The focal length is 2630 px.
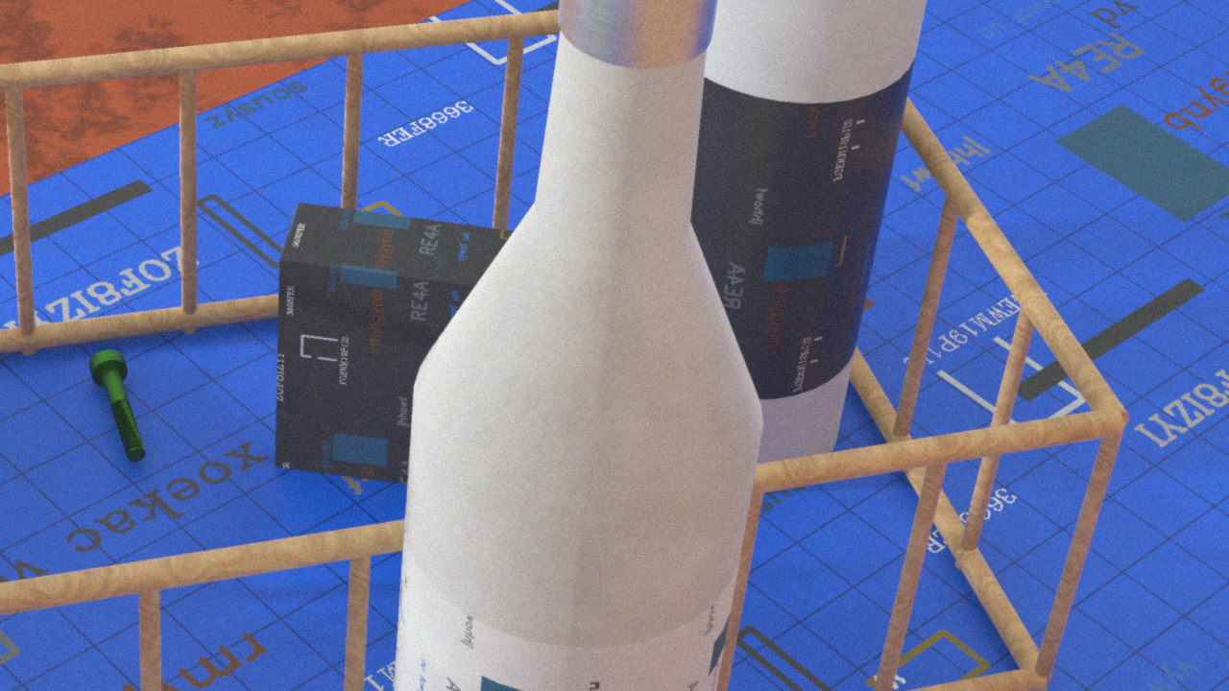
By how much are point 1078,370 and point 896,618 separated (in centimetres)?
8.5

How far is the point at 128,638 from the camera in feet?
2.48

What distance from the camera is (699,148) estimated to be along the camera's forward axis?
749mm

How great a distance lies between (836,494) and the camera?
2.726ft

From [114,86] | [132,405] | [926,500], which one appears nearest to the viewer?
[926,500]

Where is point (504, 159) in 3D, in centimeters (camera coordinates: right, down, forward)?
(-3.6, -6.0, 85.5)

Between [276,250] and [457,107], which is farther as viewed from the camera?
[457,107]

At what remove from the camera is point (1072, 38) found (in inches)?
41.34

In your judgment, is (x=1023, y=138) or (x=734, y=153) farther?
(x=1023, y=138)

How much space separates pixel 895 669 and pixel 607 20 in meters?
0.30

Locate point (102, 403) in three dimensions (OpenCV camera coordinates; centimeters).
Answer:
(-16.2, 1.8, 83.0)

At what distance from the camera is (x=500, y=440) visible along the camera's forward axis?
54.0cm

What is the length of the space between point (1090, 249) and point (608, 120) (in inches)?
18.59

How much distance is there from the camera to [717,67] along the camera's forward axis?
730 mm

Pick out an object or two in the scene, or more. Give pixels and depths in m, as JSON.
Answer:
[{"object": "box", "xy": [364, 331], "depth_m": 0.776}]

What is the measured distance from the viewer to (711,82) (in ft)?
2.41

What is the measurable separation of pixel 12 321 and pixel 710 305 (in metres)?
0.38

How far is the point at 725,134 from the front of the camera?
74.1cm
